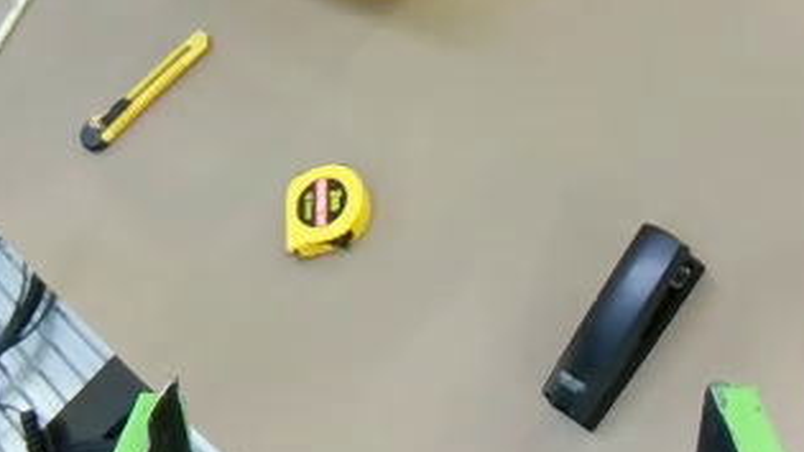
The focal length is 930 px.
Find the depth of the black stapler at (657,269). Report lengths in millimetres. 490 mm.
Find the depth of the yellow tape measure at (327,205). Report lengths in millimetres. 632 mm.
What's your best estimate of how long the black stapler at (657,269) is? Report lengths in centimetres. 11.2 cm.
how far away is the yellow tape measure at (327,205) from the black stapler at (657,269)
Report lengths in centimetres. 24.1 cm.
